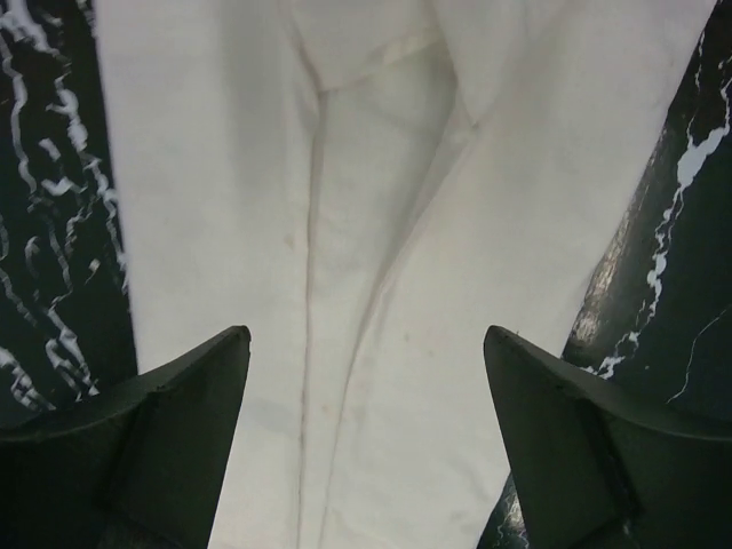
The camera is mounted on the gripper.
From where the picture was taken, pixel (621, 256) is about 0.23 m away.
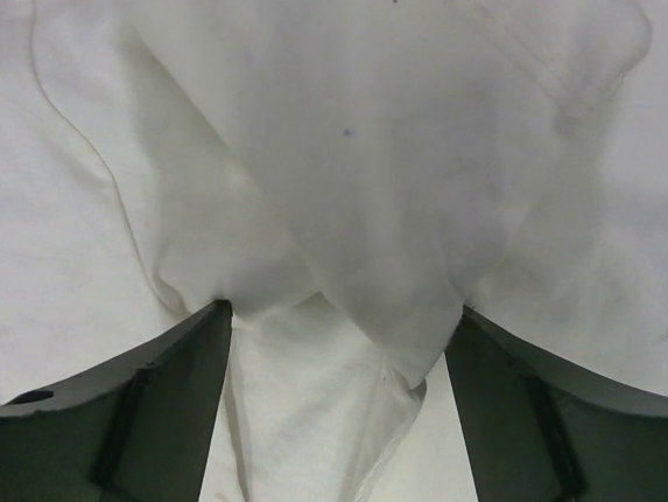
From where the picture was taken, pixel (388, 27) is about 0.12 m away.
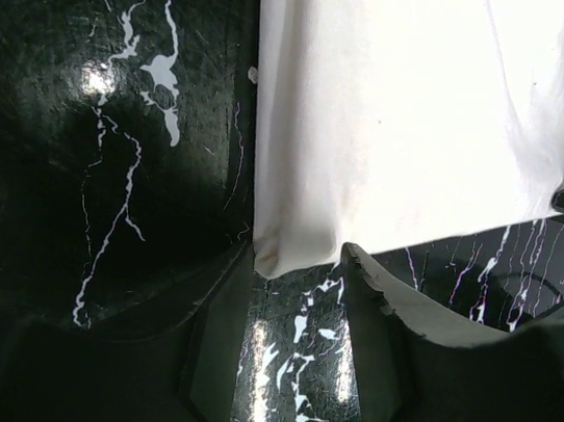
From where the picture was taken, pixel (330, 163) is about 0.15 m away.
